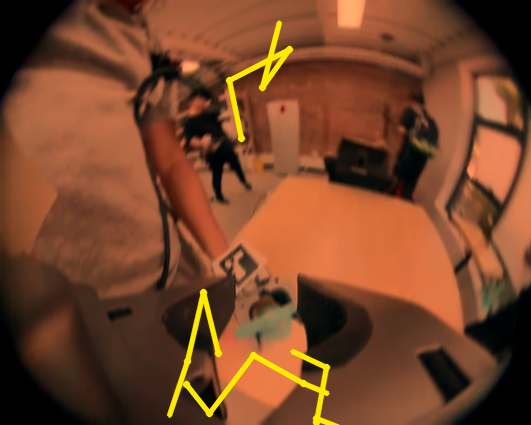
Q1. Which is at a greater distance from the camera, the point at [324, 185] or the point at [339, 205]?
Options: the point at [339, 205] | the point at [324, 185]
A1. the point at [324, 185]

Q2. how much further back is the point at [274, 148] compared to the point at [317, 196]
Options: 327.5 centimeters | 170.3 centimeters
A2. 170.3 centimeters

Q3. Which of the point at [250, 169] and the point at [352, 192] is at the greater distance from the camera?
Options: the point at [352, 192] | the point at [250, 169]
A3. the point at [250, 169]

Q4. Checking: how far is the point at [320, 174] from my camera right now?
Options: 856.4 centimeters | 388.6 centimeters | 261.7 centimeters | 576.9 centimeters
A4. 261.7 centimeters

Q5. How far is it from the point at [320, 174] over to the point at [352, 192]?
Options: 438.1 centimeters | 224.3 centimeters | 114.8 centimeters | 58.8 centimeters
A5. 224.3 centimeters

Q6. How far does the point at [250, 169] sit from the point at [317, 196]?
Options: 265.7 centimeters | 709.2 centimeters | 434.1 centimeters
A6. 265.7 centimeters

